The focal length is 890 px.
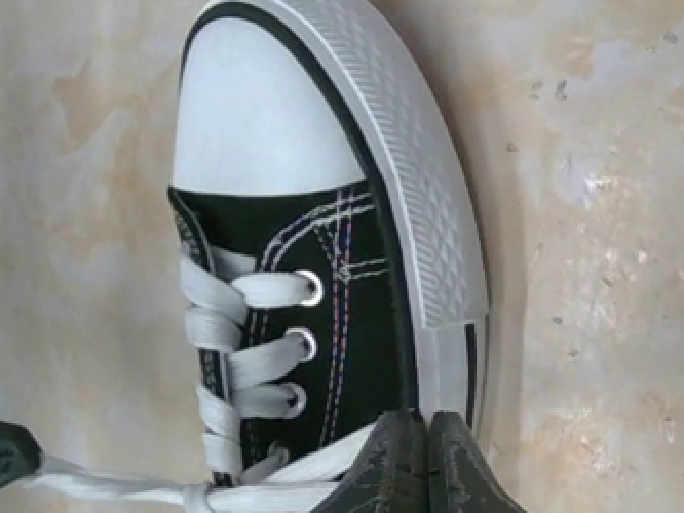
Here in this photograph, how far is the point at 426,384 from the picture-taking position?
21.4 cm

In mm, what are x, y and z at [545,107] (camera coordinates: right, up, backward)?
(48, 35, -207)

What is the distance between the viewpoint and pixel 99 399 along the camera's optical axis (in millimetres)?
368

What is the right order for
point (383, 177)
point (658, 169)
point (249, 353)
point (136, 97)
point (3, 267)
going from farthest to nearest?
point (3, 267) > point (136, 97) > point (249, 353) > point (383, 177) > point (658, 169)

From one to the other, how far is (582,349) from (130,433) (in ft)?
0.683

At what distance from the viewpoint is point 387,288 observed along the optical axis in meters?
0.216

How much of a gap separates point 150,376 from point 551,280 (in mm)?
182

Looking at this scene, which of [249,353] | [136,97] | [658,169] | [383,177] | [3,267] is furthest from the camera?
[3,267]

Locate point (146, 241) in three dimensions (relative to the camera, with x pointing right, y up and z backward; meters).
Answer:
(-0.069, 0.005, -0.332)

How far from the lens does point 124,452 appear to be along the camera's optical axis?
1.176 feet

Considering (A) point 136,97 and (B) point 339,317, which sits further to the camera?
(A) point 136,97

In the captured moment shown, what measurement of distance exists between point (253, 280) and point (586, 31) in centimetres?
10.0

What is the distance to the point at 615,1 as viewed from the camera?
0.192 m

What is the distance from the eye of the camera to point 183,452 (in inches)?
12.95

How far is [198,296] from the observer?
23.2 centimetres

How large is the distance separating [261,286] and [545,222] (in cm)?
7.2

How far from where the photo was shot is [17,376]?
0.418 metres

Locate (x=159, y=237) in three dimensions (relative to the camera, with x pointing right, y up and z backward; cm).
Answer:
(-6.4, 0.6, -32.6)

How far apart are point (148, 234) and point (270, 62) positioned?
129 mm

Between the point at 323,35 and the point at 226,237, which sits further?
the point at 226,237

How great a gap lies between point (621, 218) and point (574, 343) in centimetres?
3.3

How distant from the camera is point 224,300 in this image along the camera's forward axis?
230 mm

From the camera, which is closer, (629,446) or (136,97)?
(629,446)
